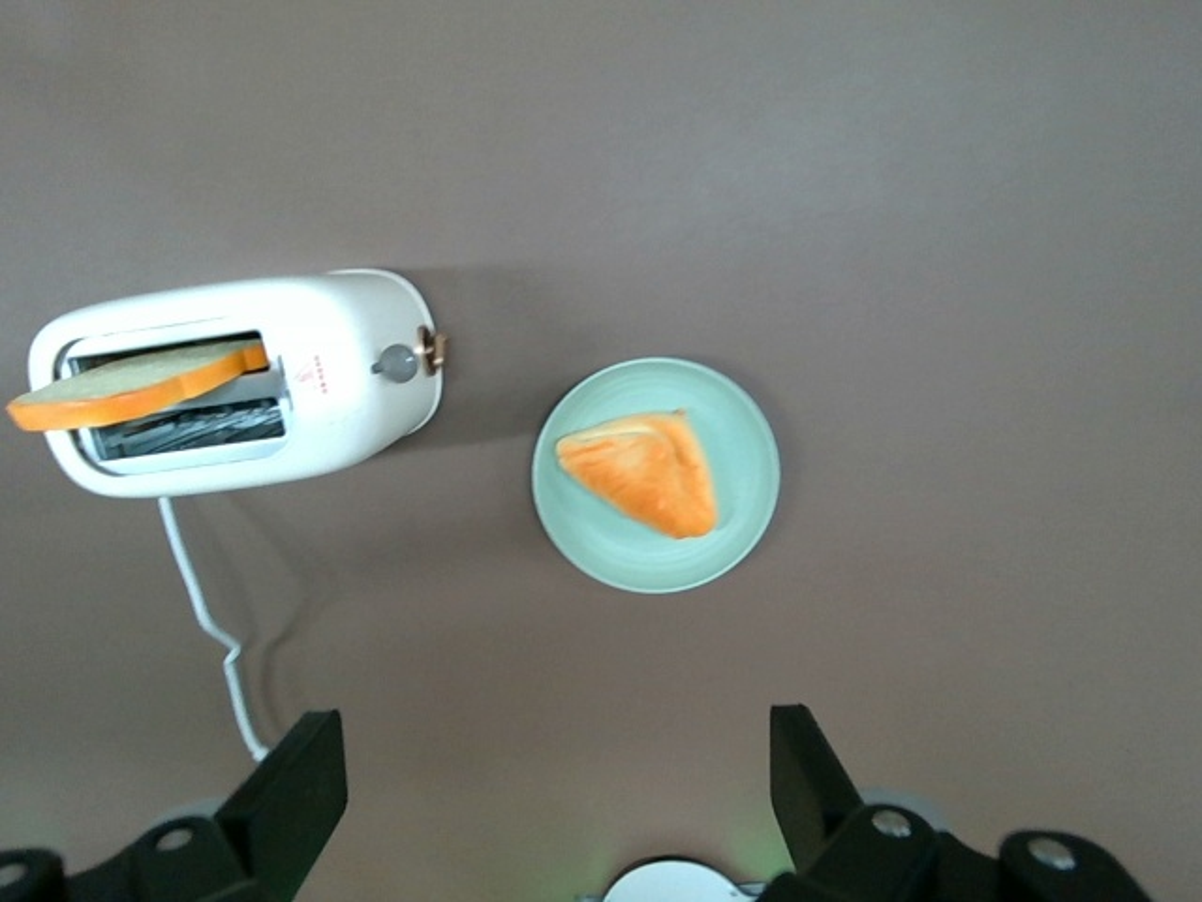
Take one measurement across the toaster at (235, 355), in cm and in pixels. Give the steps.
True size ≈ 12.5 cm
Endpoints: (226, 284), (254, 485)
Size in pixels = √((254 - 226)² + (485 - 284)²) = 203 px
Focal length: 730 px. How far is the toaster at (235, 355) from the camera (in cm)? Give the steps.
Distance from the camera = focal length × true size / size in pixels = 730 × 12.5 / 203 = 45.0 cm
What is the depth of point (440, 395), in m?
0.60
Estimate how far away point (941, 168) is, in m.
0.54
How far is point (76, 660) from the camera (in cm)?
68.1
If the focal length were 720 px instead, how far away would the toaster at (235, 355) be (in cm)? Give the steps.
Distance from the camera = focal length × true size / size in pixels = 720 × 12.5 / 203 = 44.3 cm
